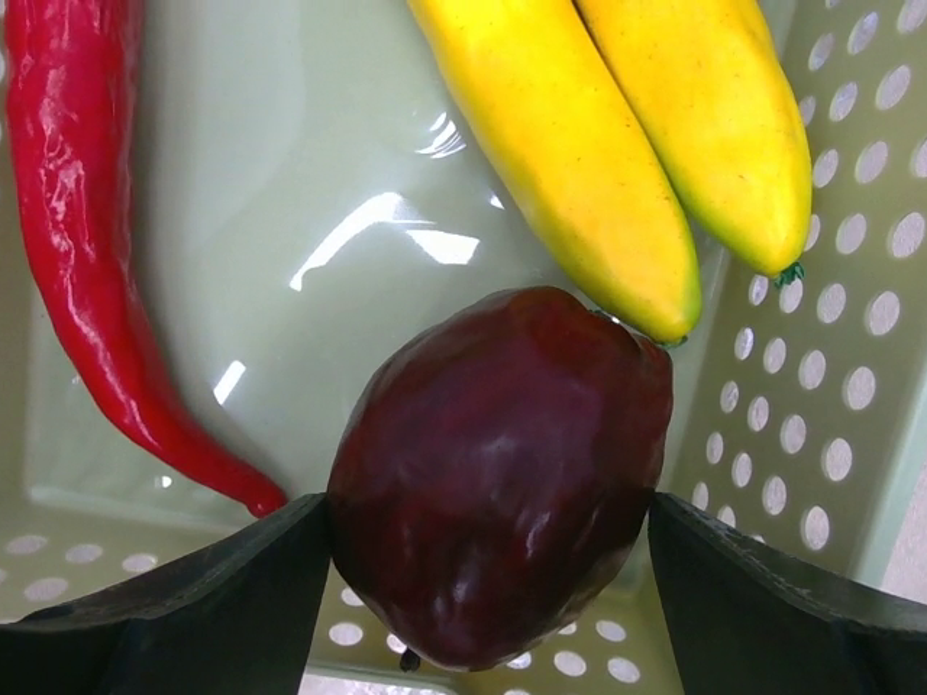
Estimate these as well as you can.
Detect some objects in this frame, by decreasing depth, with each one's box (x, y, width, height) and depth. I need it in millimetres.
- red chili pepper: [4, 0, 283, 517]; 140 mm
- yellow banana: [408, 0, 293, 342]; 136 mm
- yellow banana: [575, 0, 236, 277]; 131 mm

